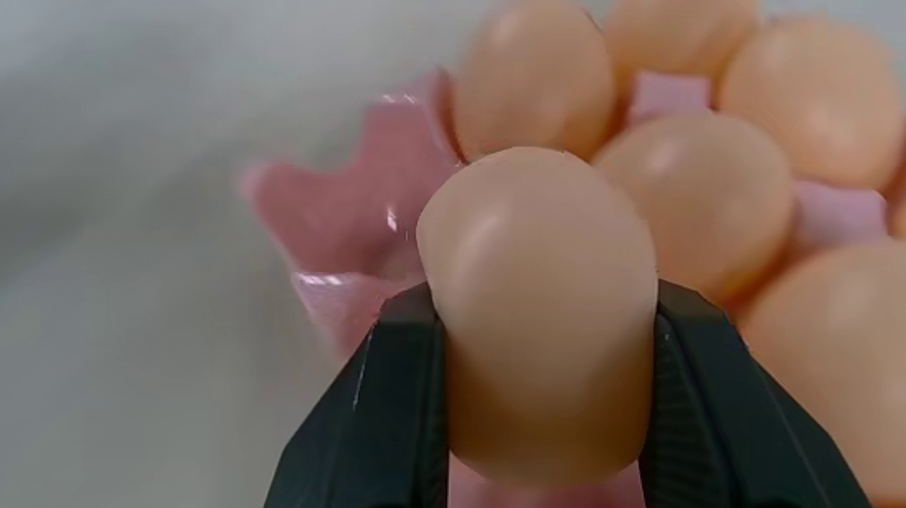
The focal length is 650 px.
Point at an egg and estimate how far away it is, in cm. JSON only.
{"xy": [535, 249], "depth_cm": 7.5}
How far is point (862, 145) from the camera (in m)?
0.13
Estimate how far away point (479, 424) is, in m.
0.08
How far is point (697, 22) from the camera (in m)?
0.15
